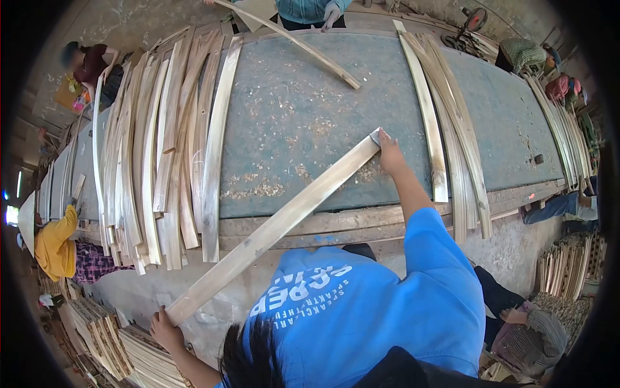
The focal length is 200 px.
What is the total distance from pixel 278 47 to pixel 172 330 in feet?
3.70

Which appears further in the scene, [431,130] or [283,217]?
[431,130]

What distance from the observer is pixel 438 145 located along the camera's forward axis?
575 millimetres

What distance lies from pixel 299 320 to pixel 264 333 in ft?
0.16

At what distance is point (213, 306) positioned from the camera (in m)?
1.31

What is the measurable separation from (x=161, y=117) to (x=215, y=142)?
344 mm

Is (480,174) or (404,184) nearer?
(404,184)

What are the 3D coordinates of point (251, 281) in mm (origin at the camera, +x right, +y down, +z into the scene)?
(-423, 640, 1311)

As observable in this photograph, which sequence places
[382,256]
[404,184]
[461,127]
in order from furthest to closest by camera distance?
[382,256] → [461,127] → [404,184]

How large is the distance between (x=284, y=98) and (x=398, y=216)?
0.56 m

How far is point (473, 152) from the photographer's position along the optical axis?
54.7 cm

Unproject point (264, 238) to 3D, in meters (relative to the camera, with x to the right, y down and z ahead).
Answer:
(-0.112, 0.111, 0.477)

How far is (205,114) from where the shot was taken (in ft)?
2.07

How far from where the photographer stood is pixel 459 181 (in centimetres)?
54.6

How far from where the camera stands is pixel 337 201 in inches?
22.81

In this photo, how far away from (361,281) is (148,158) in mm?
806

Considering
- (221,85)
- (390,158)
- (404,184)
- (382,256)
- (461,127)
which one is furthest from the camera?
(382,256)

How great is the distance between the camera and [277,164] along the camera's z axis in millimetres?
618

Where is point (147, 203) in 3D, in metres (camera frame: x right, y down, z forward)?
(-0.582, 0.037, 0.538)

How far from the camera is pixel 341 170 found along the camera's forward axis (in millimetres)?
549

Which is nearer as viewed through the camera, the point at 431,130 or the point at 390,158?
the point at 390,158

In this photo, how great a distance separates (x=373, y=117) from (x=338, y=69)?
21.5 centimetres

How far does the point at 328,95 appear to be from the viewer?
64.9 cm
